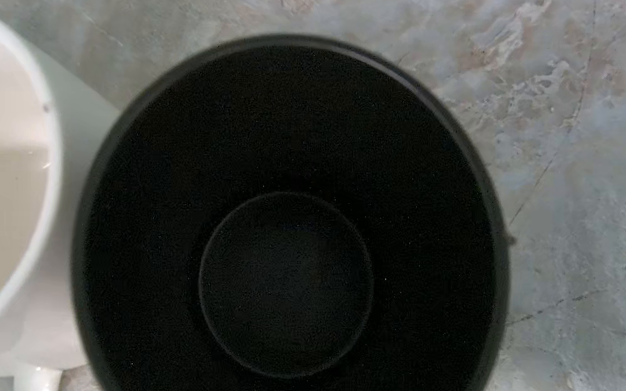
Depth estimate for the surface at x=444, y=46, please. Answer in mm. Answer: Close to 197 mm.
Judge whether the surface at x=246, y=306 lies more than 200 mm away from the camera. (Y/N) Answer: N
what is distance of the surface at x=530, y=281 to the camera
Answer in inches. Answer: It's 6.9 in away.
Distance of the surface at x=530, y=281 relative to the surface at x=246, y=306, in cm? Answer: They're about 11.6 cm apart.
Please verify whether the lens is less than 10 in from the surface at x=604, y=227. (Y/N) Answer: Y
